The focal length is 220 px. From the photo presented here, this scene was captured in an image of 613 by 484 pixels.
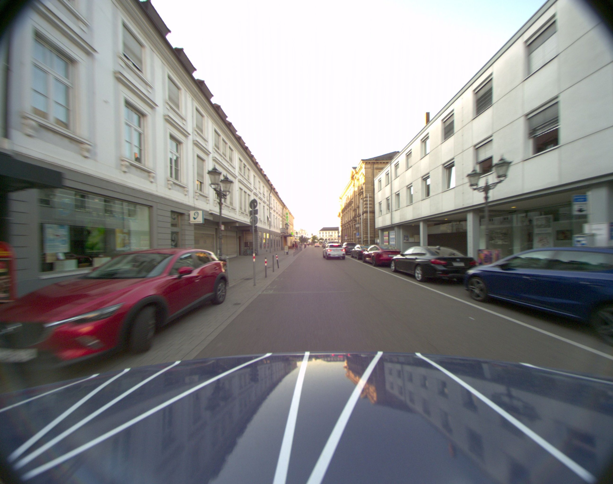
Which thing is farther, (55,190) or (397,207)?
(397,207)

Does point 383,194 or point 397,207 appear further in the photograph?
point 383,194

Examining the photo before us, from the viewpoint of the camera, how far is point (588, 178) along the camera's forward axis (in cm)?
785

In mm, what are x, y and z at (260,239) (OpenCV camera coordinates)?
(-6400, -612, 29012)

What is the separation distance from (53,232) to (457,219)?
24.2 meters

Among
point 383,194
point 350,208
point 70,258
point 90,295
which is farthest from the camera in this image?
point 350,208

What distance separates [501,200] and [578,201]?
144 inches

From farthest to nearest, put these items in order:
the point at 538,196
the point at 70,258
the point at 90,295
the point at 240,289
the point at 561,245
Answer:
the point at 561,245 > the point at 70,258 > the point at 538,196 > the point at 240,289 > the point at 90,295

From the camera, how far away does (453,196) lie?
15.3 metres

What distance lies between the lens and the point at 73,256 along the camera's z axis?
1088 centimetres

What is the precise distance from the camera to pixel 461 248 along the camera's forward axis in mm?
19124

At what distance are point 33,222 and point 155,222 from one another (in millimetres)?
4283

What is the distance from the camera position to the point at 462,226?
20193mm

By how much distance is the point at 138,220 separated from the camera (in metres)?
9.53

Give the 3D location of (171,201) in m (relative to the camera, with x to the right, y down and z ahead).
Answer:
(-6.85, -2.17, 10.84)

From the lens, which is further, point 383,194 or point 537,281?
point 383,194

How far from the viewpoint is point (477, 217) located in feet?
45.9

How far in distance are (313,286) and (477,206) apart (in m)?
11.9

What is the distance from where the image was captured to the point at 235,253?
25376mm

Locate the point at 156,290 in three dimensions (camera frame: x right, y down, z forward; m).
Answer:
(-2.52, 0.77, 3.59)

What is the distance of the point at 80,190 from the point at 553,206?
21.4 meters

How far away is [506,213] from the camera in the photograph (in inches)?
555

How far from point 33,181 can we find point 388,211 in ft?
98.6
